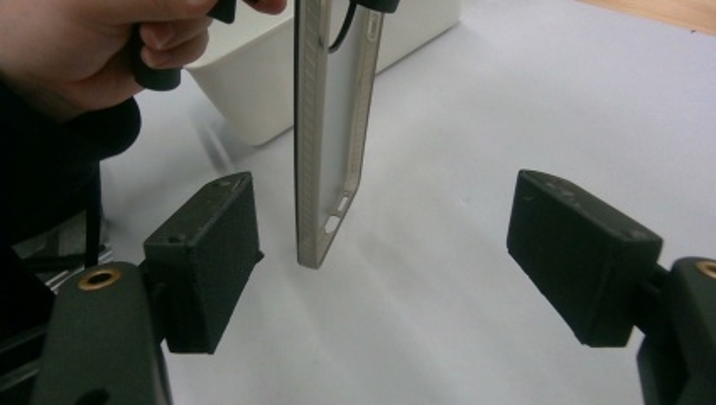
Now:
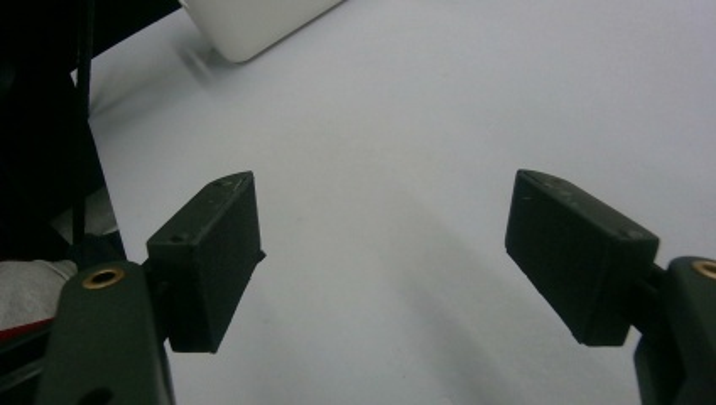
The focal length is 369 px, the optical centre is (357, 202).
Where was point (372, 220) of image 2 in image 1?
[387, 377]
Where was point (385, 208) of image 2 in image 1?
[401, 364]
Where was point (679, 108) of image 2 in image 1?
hidden
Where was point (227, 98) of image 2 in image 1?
hidden
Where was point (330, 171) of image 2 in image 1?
[345, 304]
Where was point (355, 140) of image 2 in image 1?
[371, 269]
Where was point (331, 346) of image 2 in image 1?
out of view
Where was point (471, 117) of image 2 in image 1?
[492, 260]
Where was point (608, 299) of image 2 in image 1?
on the gripper
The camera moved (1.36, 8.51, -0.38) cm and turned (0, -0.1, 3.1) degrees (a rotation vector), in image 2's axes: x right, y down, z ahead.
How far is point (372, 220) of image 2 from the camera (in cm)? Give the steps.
Match in image 1: (387, 377)
Lens distortion: small
Without the rotation = (387, 377) rotated by (0, 0.1, -3.1) degrees = (397, 375)
Parallax in y = 375 - 220 = 155 px
Pixels from centre = 375 - 202 = 173 px
Depth = (focal length * move down - pixels from centre * move ahead) / parallax = (369 * 8.51 - 173 * (-0.38)) / 155 = (3140.19 - (-65.74)) / 155 = 3205.93 / 155 = 20.7 cm
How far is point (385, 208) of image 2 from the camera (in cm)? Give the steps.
Match in image 1: (401, 364)
Lens distortion: small
Without the rotation = (401, 364) rotated by (0, 0.1, -3.1) degrees = (410, 361)
Parallax in y = 361 - 208 = 153 px
Pixels from centre = 361 - 202 = 159 px
Depth = (focal length * move down - pixels from centre * move ahead) / parallax = (369 * 8.51 - 159 * (-0.38)) / 153 = (3140.19 - (-60.42)) / 153 = 3200.61 / 153 = 20.9 cm
